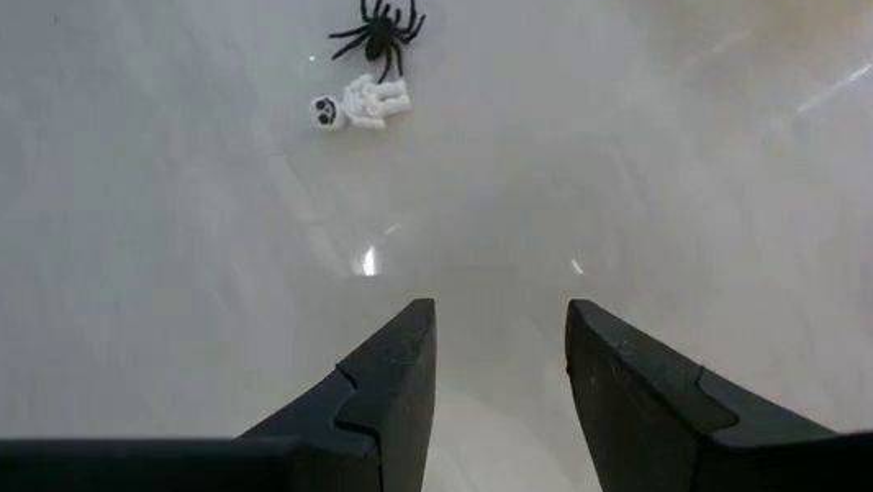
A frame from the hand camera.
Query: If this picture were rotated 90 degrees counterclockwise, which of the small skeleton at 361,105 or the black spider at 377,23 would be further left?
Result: the black spider
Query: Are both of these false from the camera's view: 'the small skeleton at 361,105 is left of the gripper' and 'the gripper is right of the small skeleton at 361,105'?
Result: no
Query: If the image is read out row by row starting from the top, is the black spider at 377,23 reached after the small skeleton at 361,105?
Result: no
